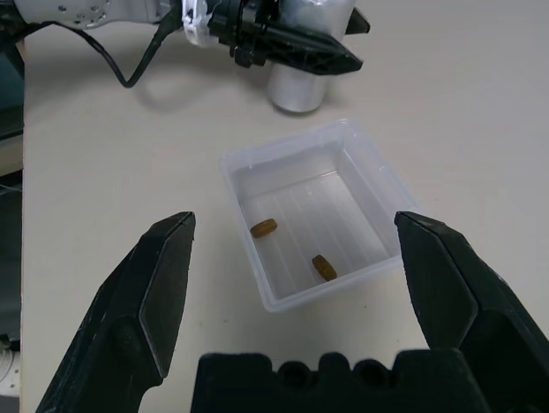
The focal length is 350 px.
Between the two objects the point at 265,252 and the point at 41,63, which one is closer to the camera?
the point at 265,252

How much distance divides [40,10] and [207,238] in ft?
0.711

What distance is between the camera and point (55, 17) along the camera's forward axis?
0.866 feet

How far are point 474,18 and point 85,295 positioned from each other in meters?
0.491

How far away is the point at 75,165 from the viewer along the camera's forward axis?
0.289 meters

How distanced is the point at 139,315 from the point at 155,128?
27.4 cm

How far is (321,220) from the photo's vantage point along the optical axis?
0.241 m

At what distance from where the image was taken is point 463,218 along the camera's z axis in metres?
0.237

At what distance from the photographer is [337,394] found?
0.182 feet

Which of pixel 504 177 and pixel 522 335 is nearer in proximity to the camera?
pixel 522 335

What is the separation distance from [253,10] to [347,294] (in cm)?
20.0

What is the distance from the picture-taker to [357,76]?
0.348 meters

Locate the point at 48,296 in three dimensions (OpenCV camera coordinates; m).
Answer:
(-0.143, 0.057, 0.215)

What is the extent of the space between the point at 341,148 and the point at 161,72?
22.9 cm

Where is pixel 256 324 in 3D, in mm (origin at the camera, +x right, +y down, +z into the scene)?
(-11, 68, 202)

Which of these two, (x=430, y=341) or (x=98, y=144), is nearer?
(x=430, y=341)

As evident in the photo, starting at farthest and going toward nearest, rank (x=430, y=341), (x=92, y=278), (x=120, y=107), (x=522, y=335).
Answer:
(x=120, y=107), (x=92, y=278), (x=430, y=341), (x=522, y=335)

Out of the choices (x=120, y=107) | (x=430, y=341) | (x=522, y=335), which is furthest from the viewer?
(x=120, y=107)

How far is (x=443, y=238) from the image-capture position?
98 mm

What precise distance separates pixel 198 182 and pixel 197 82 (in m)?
0.142

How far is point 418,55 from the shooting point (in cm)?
36.6

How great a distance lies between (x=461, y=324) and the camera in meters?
0.082

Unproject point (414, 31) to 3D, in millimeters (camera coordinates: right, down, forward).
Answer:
(160, -200, 396)
